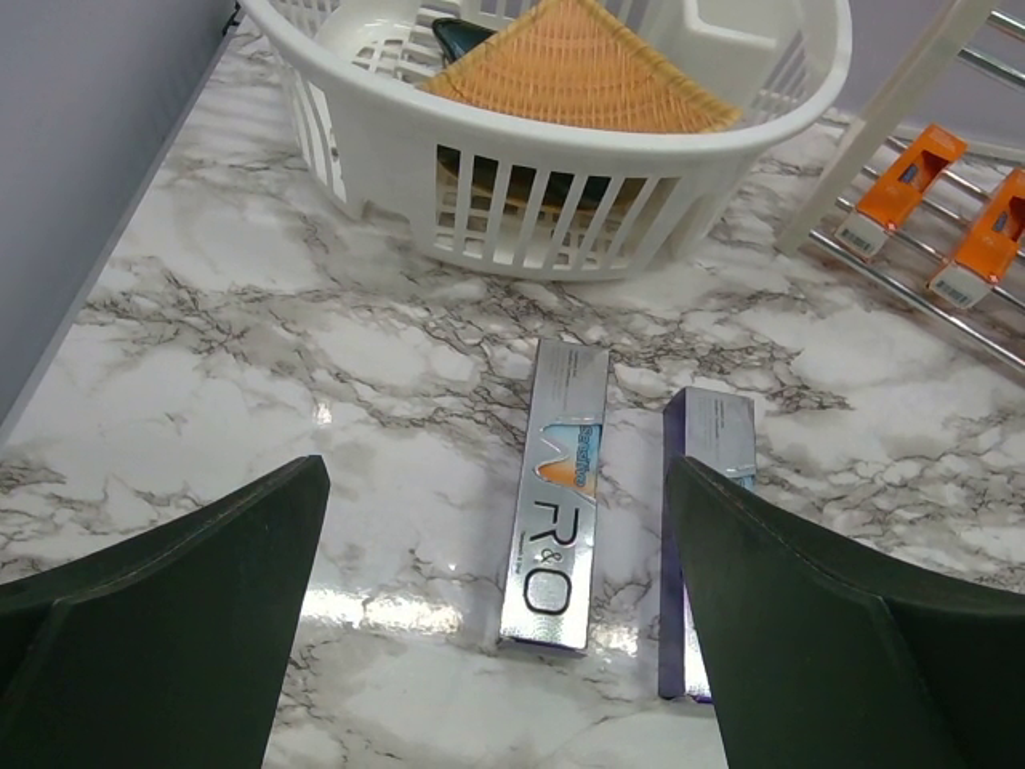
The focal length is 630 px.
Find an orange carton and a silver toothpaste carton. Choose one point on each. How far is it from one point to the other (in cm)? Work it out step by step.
Orange carton: pixel (888, 204), depth ≈ 48.4 cm
Silver toothpaste carton: pixel (546, 607), depth ≈ 33.1 cm
Gap across the image ≈ 37.8 cm
Depth gap = 48.4 − 33.1 = 15.3 cm
Straight-line distance = √(gap across the image² + depth gap²) = √(37.8² + 15.3²) = 40.8 cm
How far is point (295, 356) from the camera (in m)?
0.420
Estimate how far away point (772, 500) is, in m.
0.424
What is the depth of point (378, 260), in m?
0.466
